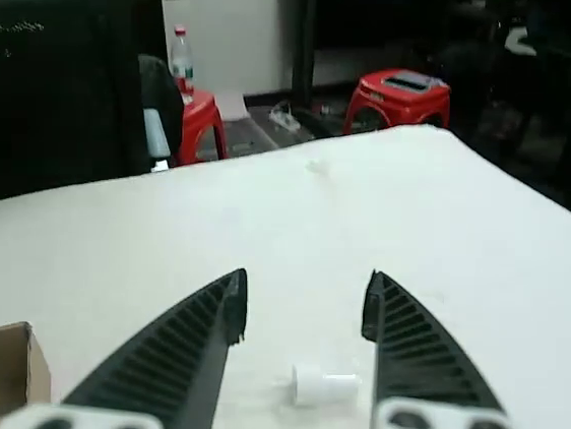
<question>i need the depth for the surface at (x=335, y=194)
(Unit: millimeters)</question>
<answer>506 millimeters</answer>
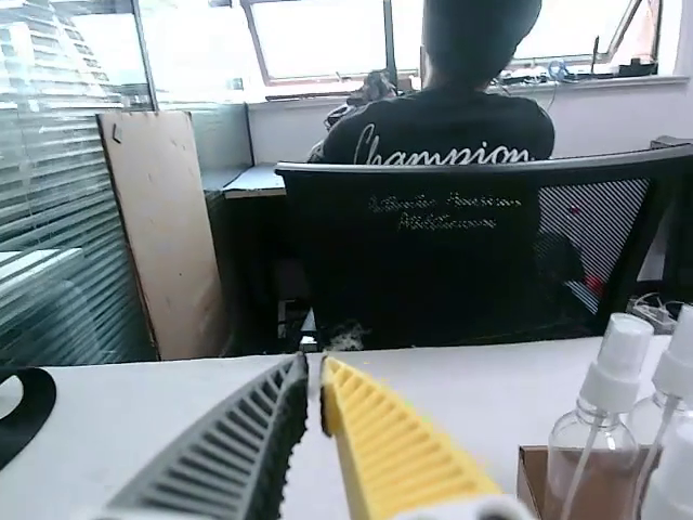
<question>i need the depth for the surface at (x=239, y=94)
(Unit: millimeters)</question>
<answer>1715 millimeters</answer>
